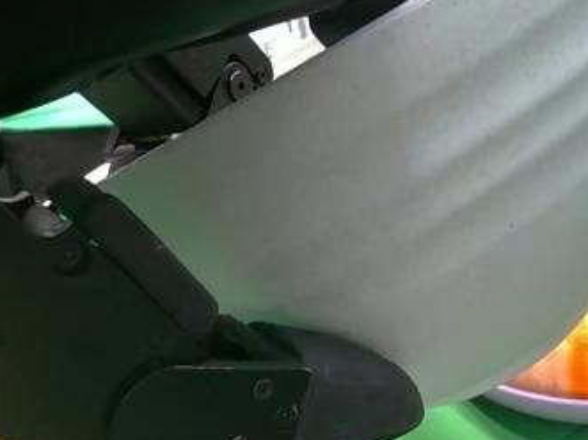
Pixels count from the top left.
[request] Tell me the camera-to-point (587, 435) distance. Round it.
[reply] 13 inches or so.
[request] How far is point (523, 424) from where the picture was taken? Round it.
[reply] I'd estimate 13 inches.
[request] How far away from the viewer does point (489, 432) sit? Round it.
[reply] Depth: 13 inches.
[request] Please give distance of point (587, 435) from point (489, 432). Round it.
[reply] Approximately 2 inches.
